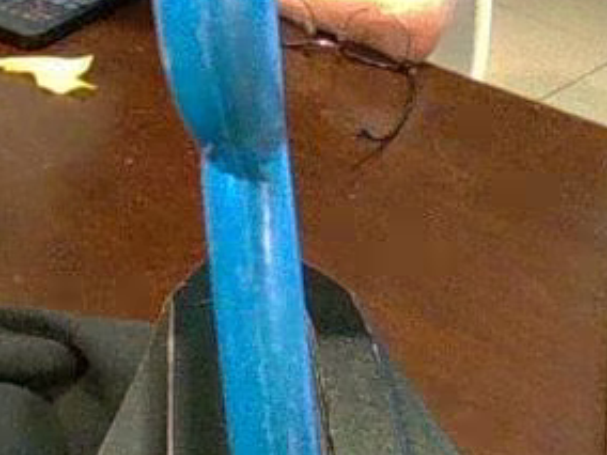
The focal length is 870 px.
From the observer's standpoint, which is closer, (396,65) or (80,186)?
(80,186)

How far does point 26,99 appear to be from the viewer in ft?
1.666

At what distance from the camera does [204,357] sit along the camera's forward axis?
0.264 ft

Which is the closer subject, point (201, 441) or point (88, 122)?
point (201, 441)

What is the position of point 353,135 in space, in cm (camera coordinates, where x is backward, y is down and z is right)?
(-52.7, -5.6, 2.9)

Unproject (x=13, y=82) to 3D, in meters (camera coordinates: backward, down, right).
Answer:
(-0.524, -0.092, -0.184)

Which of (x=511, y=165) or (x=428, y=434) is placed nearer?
(x=428, y=434)

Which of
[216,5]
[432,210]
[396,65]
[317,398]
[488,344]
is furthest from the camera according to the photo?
[396,65]

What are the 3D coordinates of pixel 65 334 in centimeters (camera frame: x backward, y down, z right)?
(-30.9, 3.9, -8.7)

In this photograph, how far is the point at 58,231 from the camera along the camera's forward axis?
40.5 cm

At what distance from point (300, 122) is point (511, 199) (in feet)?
0.433

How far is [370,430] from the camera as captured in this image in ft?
0.247

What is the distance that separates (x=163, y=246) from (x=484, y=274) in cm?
15.5

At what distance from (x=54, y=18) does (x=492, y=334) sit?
378 millimetres

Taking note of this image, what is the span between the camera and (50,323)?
312mm

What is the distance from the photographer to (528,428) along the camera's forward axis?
0.358 meters

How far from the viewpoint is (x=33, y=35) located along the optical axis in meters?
0.566

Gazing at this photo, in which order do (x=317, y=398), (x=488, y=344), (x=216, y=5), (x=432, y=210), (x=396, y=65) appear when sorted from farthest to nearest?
(x=396, y=65) → (x=432, y=210) → (x=488, y=344) → (x=317, y=398) → (x=216, y=5)

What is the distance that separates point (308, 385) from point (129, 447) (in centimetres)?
1.8

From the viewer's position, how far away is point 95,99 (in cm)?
51.8

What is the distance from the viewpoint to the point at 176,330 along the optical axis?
0.277 feet

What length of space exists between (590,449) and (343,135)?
237mm

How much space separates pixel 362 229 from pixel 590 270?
4.47 inches
